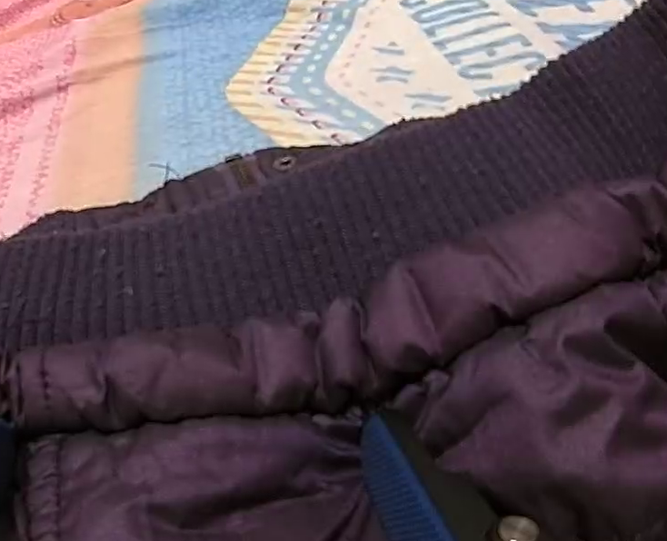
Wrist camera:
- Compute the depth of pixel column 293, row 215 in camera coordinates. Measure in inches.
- 5in, roughly.
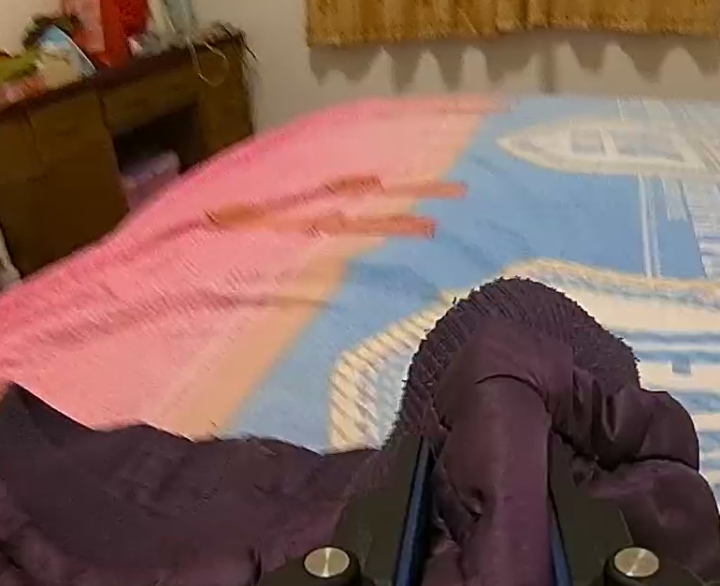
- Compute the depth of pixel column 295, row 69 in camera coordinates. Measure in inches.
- 87in, roughly.
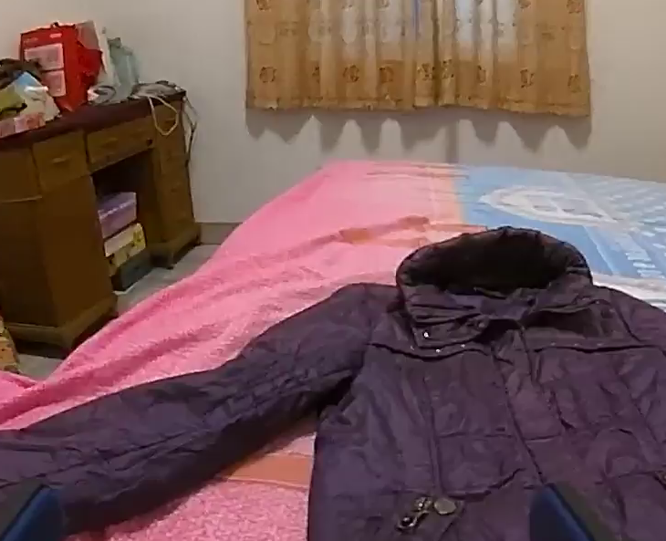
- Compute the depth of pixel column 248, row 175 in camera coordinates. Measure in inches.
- 101in, roughly.
